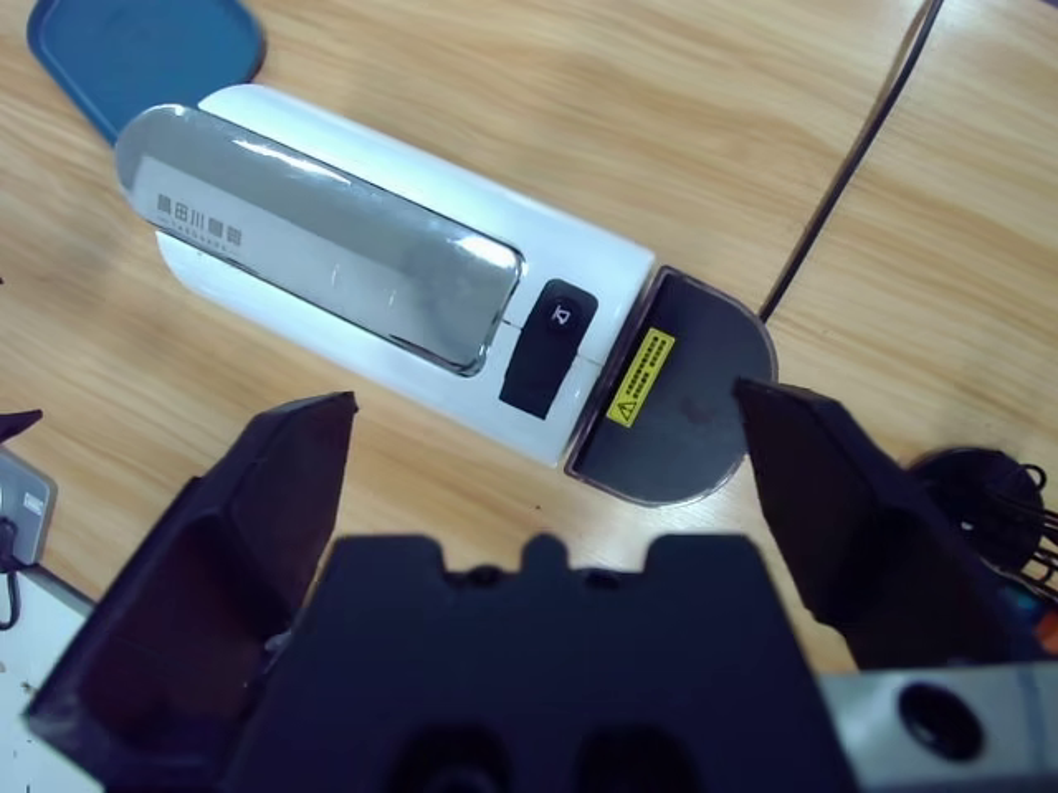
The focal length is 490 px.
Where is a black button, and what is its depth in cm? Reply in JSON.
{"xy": [546, 346], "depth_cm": 17.2}
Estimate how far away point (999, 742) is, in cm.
4.1
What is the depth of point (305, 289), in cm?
18.9
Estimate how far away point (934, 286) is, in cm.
34.8
